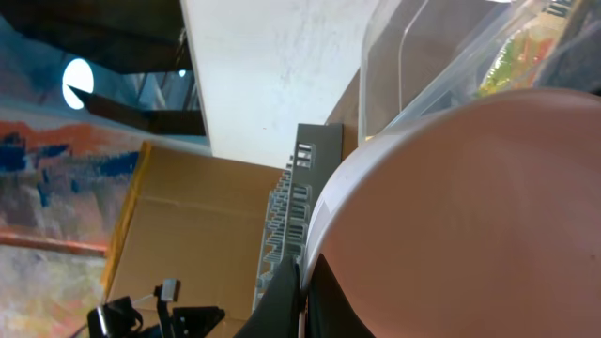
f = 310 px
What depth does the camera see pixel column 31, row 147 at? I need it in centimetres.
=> Maybe 106.7 cm.
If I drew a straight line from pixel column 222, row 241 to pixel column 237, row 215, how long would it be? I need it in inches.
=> Approximately 4.4 in.
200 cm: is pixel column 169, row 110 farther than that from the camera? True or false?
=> false
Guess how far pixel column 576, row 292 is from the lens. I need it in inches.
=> 4.8 in or so.
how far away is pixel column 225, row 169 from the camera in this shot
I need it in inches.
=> I'd say 47.9 in.
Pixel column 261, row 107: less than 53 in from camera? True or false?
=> true
